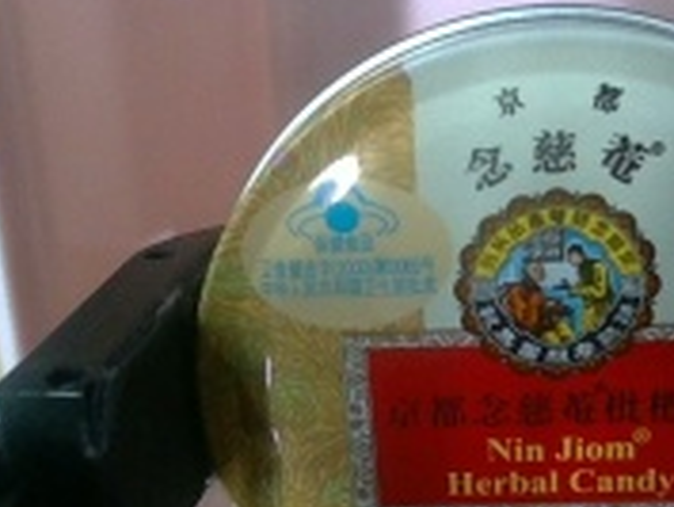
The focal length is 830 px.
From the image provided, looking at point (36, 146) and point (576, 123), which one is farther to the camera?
point (36, 146)

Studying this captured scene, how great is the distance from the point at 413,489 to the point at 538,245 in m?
0.028

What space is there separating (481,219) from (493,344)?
12mm

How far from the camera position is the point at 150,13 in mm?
231

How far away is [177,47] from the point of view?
23.2cm

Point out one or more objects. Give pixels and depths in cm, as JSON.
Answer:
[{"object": "box", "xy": [561, 356], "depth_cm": 7.5}]

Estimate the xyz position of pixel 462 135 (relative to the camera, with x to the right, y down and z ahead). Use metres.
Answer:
(0.011, -0.010, 0.071)

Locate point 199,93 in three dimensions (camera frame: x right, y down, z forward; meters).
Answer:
(-0.037, -0.044, 0.235)

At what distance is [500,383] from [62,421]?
0.038m

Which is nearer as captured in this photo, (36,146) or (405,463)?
(405,463)

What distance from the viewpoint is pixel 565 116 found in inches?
2.73

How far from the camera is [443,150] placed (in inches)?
2.84

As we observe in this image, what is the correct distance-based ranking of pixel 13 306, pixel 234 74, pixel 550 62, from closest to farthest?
pixel 550 62 < pixel 234 74 < pixel 13 306

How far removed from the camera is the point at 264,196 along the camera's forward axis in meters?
0.077

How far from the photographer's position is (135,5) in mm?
231

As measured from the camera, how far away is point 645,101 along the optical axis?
0.223 feet

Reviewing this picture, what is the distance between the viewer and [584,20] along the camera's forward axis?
0.223 feet
